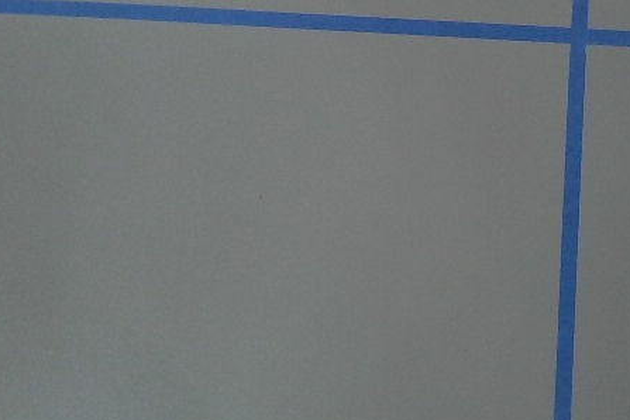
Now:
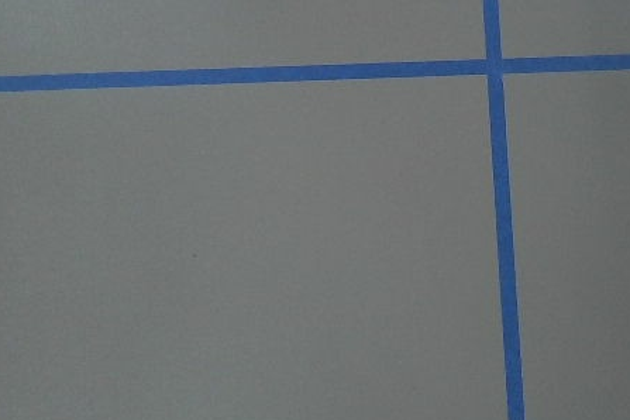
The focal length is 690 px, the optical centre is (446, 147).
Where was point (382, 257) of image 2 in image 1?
[446, 218]
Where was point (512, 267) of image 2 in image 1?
[576, 242]
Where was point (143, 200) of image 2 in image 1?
[215, 137]
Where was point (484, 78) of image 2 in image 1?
[567, 47]
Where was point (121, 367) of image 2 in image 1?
[182, 297]
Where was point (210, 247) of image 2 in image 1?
[277, 190]
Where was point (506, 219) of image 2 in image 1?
[575, 193]
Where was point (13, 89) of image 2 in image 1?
[99, 15]
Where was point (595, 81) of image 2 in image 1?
out of view
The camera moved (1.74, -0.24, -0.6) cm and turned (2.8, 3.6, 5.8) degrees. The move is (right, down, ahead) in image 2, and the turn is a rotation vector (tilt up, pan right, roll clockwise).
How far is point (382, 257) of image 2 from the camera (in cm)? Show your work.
In image 1: (446, 218)
Lens distortion: small
Corrected for the turn = (446, 218) rotated by (-2.8, -3.6, -5.8) degrees = (411, 254)
Parallax in x = 411 - 382 = 29 px
Pixels from centre = 411 - 446 = -35 px
Depth = (focal length · move right - pixels from centre · move ahead) / parallax = (690 · 1.74 - (-35) · (-0.6)) / 29 = (1200.6 - 21) / 29 = 1179.6 / 29 = 40.7 cm
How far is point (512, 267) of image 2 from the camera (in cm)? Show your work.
In image 1: (576, 242)
Lens distortion: small
Corrected for the turn = (576, 242) rotated by (-2.8, -3.6, -5.8) degrees = (543, 264)
Parallax in x = 543 - 512 = 31 px
Pixels from centre = 543 - 446 = 97 px
Depth = (focal length · move right - pixels from centre · move ahead) / parallax = (690 · 1.74 - 97 · (-0.6)) / 31 = (1200.6 - (-58.2)) / 31 = 1258.8 / 31 = 40.6 cm
